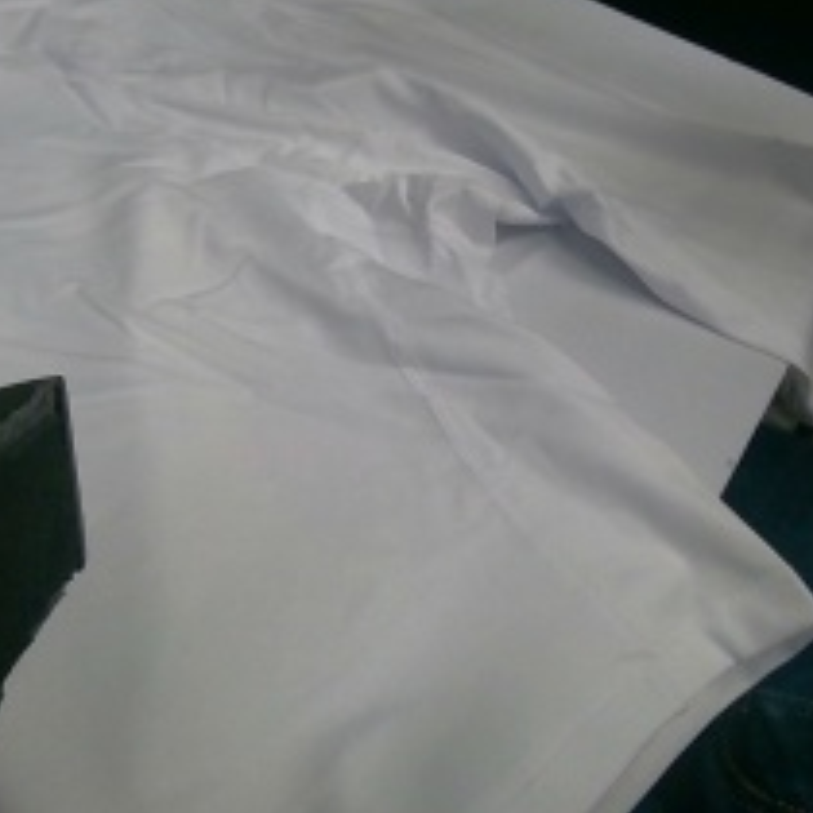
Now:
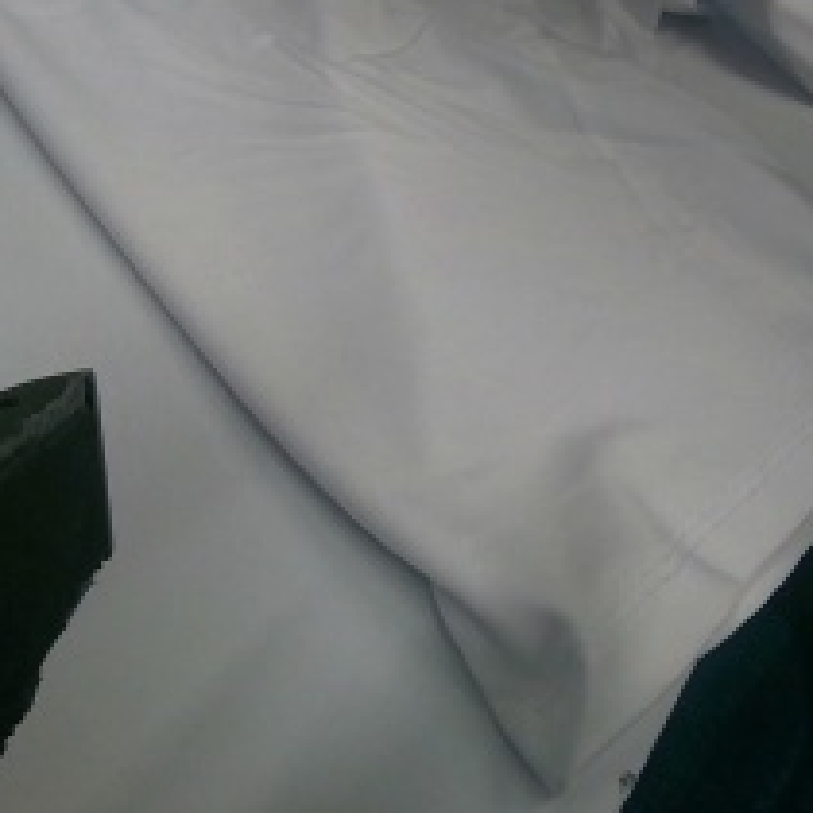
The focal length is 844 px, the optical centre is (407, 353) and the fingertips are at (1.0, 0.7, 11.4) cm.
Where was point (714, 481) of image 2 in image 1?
[495, 765]
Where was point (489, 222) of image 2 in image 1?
[273, 477]
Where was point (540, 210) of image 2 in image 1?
[333, 458]
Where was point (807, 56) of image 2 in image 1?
[646, 264]
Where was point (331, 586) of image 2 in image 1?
out of view
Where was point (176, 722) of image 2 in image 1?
out of view
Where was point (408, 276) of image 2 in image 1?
[167, 549]
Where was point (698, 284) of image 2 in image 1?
[504, 528]
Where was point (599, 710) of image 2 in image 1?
out of view
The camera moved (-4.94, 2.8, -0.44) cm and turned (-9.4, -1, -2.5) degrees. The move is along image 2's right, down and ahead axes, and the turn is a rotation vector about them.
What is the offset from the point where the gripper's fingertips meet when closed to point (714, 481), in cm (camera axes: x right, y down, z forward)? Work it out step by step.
Match in image 1: (495, 765)
Lens distortion: small
With the camera's turn undone = (495, 765) rotated by (9.4, 1, 2.5) degrees = (490, 609)
Disparity in x = 490 − 714 = -224 px
Pixels from centre = 490 − 407 = 83 px
Depth = (focal length × move right − pixels from centre × move ahead) / disparity = (844 × (-4.94) − 83 × (-0.44)) / (-224) = (-4169.36 − (-36.52)) / (-224) = -4132.84 / (-224) = 18.5 cm
Right of the camera = (x − centre x) × depth / focal length = (714 − 407) × 18.5 / 844 = 6.7 cm
Down from the camera = (y − centre y) × depth / focal length = (481 − 353) × 18.5 / 844 = 2.8 cm
Offset = (right, down, depth) − fingertips = (6.7, 2.8, 18.5) − (1.0, 0.7, 11.4) = (5.7, 2.1, 7.1) cm
Between the fingers? no
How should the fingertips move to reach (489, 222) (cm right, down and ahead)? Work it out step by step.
Match in image 1: (273, 477)
Lens distortion: small
With the camera's turn undone = (273, 477) rotated by (9.4, 1, 2.5) degrees = (287, 332)
Disparity in x = 287 − 489 = -202 px
Pixels from centre = 287 − 407 = -120 px
Depth = (focal length × move right − pixels from centre × move ahead) / disparity = (844 × (-4.94) − (-120) × (-0.44)) / (-202) = (-4169.36 − 52.8) / (-202) = -4222.16 / (-202) = 20.9 cm
Right of the camera = (x − centre x) × depth / focal length = (489 − 407) × 20.9 / 844 = 2.0 cm
Down from the camera = (y − centre y) × depth / focal length = (222 − 353) × 20.9 / 844 = -3.2 cm
Offset = (right, down, depth) − fingertips = (2.0, -3.2, 20.9) − (1.0, 0.7, 11.4) = (1.0, -3.9, 9.5) cm
Between the fingers? no
